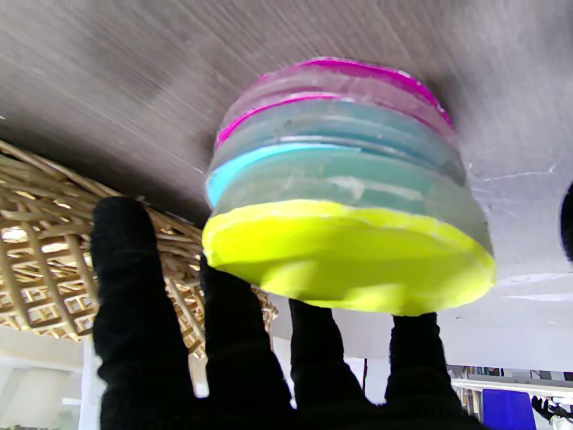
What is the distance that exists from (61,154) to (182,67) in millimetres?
97

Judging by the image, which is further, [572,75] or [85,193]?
[85,193]

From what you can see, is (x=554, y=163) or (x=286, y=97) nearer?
(x=286, y=97)

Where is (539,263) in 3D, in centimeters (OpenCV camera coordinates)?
(15.8, 3.0, 19.3)

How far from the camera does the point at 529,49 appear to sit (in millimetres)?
81

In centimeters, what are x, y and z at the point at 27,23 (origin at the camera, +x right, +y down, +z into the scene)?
(-7.7, -5.7, 10.0)

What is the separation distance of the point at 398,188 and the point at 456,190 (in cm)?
1.9

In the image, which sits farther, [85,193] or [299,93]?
[85,193]

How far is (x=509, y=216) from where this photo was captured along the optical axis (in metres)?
0.15

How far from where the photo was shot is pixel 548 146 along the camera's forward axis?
0.357 ft

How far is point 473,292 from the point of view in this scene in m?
0.09

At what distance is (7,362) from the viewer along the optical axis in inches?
17.43

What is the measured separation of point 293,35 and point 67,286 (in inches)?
5.47

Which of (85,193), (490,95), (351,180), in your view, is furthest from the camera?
(85,193)

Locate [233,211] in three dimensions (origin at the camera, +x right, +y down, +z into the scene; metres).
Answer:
(-0.013, -0.001, 0.082)

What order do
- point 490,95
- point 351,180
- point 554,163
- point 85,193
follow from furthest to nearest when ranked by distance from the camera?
1. point 85,193
2. point 554,163
3. point 490,95
4. point 351,180

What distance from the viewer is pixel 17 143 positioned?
0.16 metres

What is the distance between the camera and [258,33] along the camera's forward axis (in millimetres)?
90

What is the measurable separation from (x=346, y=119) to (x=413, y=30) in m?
0.03

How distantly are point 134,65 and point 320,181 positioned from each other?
3.07 inches

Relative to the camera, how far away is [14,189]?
14.8cm

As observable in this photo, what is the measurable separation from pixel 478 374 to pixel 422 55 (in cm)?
206.3

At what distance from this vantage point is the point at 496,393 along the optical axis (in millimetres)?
1713
